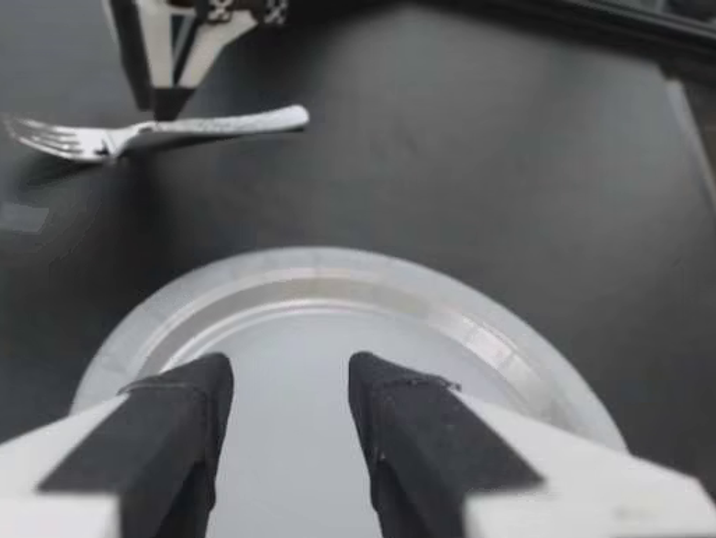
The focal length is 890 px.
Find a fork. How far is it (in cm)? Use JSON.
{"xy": [85, 146], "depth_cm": 49.8}
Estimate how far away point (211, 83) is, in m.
0.570
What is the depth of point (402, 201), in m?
0.535
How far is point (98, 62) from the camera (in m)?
0.559
